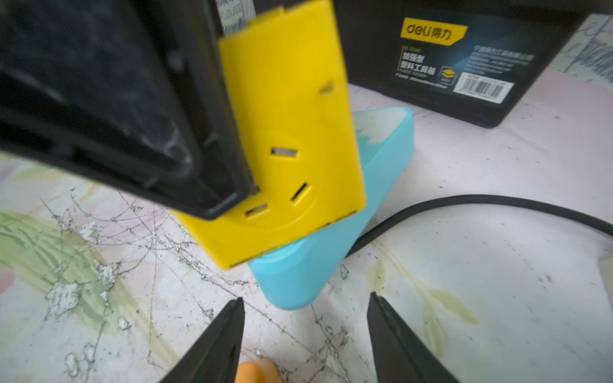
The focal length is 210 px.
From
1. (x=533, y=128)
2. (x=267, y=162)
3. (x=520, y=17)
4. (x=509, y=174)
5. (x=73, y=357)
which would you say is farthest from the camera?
(x=533, y=128)

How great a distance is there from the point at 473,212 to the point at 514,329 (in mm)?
78

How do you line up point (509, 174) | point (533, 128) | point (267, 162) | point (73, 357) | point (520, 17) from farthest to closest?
1. point (533, 128)
2. point (509, 174)
3. point (520, 17)
4. point (73, 357)
5. point (267, 162)

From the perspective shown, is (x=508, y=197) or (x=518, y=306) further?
(x=508, y=197)

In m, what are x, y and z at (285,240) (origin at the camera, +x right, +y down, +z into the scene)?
(-0.006, 0.017, 0.074)

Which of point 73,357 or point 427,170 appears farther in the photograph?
point 427,170

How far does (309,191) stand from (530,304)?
17.5 cm

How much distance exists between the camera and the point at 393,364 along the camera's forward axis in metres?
0.073

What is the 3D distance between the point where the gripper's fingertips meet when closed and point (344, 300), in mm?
61

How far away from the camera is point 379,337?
0.272 ft

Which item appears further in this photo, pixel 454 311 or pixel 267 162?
pixel 454 311

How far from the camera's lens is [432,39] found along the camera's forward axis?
204 millimetres

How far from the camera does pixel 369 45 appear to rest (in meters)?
0.242

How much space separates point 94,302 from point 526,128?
41.9cm

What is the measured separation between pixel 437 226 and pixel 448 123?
0.427ft

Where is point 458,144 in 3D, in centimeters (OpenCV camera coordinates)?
(16.0, -4.2, 22.1)

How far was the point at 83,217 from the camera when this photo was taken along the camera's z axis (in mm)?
198

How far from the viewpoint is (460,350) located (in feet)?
0.416

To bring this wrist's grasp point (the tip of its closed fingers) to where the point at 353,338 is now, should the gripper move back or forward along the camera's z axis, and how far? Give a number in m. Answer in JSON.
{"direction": "forward", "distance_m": 0.038}

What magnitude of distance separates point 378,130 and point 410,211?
7.9 centimetres

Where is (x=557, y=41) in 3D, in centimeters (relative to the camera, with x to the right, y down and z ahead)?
(19.0, -10.2, 16.0)

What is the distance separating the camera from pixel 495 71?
192 mm

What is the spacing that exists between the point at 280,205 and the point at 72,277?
0.678 ft

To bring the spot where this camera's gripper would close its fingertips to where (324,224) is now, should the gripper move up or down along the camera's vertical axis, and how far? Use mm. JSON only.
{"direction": "up", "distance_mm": 39}

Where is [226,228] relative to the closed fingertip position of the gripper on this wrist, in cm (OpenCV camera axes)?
(-2.5, -3.9, -2.8)

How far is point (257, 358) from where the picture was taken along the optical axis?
130 millimetres

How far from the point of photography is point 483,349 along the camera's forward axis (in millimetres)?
126
